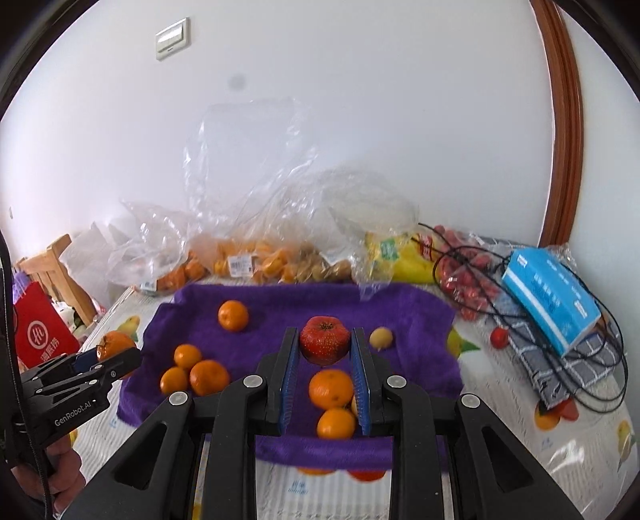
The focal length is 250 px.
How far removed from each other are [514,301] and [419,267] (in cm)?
15.4

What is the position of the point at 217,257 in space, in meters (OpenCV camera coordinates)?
(-0.187, -0.026, 0.401)

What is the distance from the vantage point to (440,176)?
393mm

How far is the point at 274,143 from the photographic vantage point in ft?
0.934

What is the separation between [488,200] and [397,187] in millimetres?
196

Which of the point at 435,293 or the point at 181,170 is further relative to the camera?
the point at 181,170

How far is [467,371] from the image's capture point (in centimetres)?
22.3

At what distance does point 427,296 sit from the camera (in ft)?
0.953

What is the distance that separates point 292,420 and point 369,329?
142 millimetres

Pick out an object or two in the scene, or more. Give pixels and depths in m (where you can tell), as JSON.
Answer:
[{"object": "blue tissue pack", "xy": [550, 302]}, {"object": "purple towel", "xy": [416, 316], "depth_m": 0.259}, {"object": "wooden chair", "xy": [56, 264]}, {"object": "small red fruit", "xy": [325, 339], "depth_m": 0.107}]

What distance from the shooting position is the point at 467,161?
367mm

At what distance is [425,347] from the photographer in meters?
0.223

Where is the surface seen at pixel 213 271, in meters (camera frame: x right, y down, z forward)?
(-0.205, -0.002, 0.422)

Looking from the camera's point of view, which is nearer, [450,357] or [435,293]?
[450,357]

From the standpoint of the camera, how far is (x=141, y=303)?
37.6 cm

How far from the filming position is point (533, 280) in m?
0.234

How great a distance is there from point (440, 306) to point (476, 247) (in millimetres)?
143

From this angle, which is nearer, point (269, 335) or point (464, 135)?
point (269, 335)
